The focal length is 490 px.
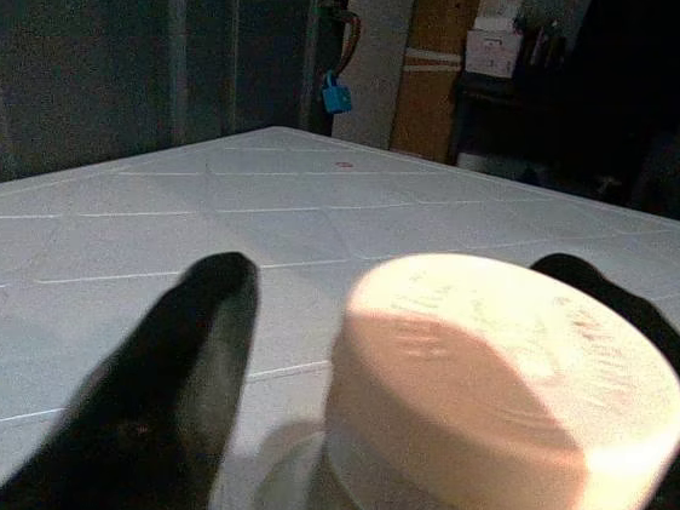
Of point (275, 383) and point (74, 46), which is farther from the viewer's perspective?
point (74, 46)

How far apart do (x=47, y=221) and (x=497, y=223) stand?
381 mm

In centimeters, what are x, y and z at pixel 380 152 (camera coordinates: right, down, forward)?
(5.6, -14.3, 68.1)

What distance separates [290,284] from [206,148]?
0.33 m

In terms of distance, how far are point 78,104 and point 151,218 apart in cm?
18.6

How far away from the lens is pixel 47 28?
1.412ft

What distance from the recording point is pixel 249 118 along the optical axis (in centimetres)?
74.2

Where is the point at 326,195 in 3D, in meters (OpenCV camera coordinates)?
(-0.014, -0.058, 0.481)

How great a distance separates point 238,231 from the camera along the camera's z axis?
1.233 ft

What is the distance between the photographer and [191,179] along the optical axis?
0.47m

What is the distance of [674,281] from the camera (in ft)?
1.32

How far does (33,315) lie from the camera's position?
0.25 metres

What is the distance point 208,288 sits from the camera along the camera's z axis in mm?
83

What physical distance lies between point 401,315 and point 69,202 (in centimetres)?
39.1

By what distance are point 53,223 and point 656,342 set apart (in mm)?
376

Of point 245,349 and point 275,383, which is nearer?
point 245,349

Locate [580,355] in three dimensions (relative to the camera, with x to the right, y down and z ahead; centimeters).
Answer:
(3.1, 1.3, 6.3)

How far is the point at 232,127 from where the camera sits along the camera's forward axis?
0.70 meters

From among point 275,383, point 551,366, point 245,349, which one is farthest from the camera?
point 275,383

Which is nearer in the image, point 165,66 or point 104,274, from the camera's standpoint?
point 104,274

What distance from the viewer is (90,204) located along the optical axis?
0.39 m

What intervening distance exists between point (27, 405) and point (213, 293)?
0.529 ft

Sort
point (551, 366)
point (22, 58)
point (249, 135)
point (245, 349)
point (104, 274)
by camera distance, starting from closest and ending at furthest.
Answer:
point (551, 366) < point (245, 349) < point (104, 274) < point (22, 58) < point (249, 135)
